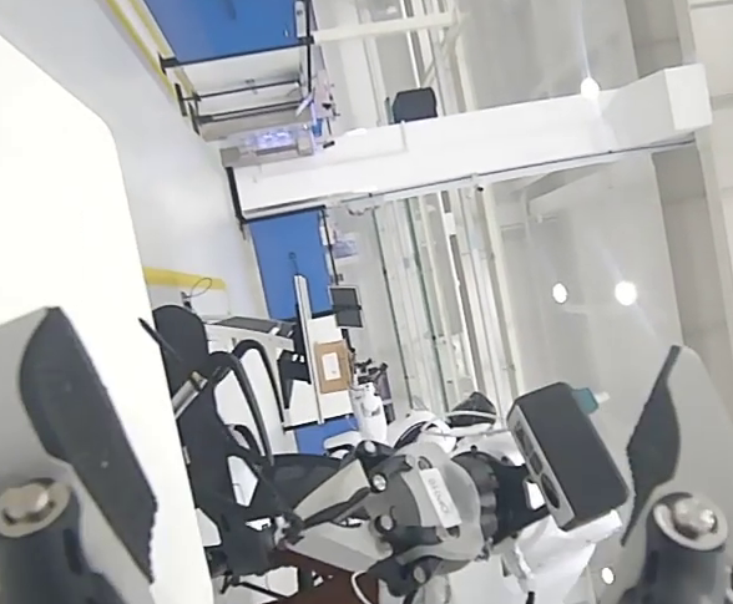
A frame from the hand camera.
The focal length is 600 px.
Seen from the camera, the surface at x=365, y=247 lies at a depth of 614.2 centimetres.
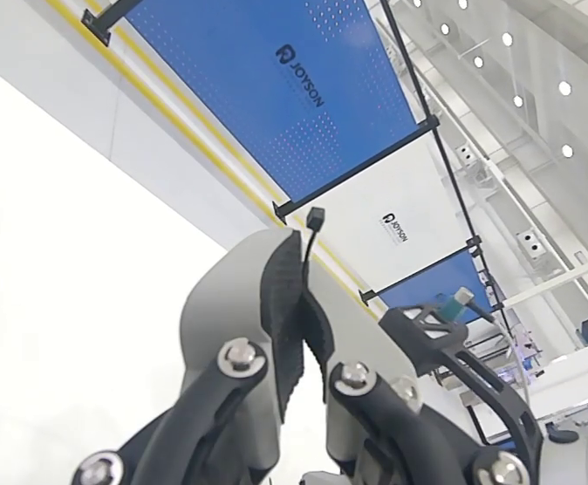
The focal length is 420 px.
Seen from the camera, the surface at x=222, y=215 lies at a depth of 222.2 centimetres.
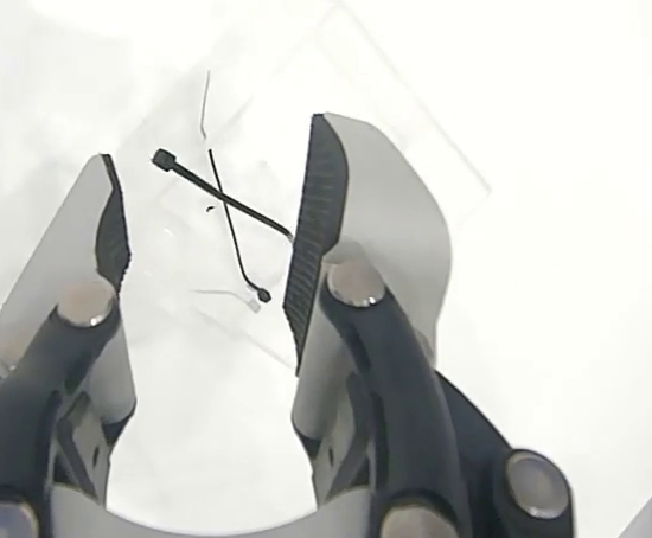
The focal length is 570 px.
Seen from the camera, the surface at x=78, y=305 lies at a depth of 8.5 centimetres.
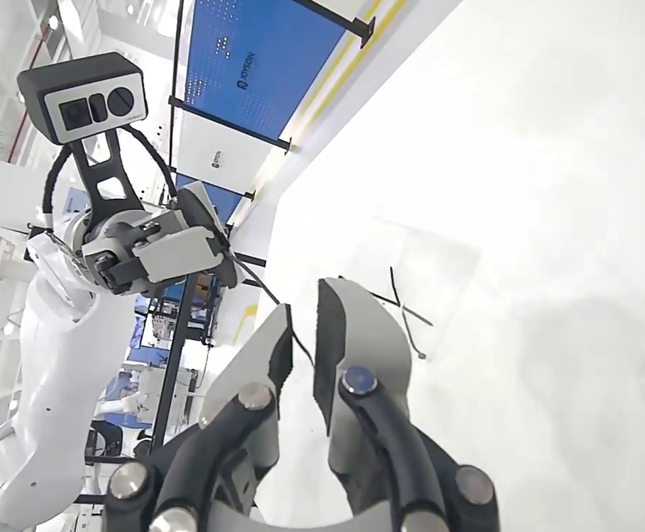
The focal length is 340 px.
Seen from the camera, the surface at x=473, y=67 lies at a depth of 28.6 centimetres.
